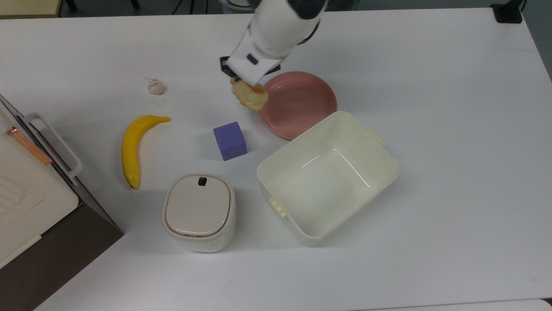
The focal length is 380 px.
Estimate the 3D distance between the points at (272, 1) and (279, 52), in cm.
10.0
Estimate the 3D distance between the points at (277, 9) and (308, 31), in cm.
5.9
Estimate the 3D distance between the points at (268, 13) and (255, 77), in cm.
12.0
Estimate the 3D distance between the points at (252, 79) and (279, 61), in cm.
5.6
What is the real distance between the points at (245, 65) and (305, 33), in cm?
12.7
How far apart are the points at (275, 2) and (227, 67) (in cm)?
24.7
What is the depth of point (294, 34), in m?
0.571
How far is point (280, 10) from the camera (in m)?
0.543
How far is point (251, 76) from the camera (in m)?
0.655
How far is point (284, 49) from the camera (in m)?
0.631
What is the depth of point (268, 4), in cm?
56.7
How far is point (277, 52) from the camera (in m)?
0.636
